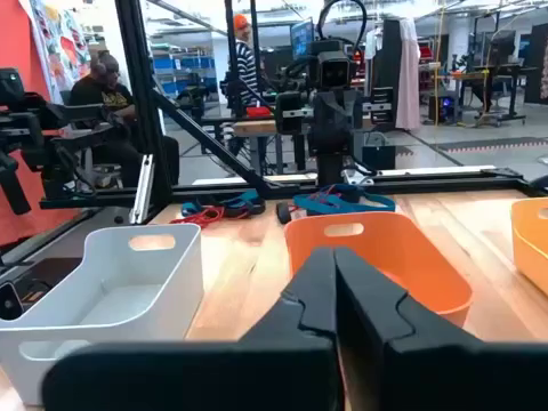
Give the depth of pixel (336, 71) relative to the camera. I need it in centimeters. 57.1
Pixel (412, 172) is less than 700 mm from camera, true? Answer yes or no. No
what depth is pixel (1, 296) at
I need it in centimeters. 39.6
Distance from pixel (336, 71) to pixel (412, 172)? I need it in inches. 14.8
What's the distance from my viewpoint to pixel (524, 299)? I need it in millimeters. 379
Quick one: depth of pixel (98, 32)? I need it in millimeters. 3120
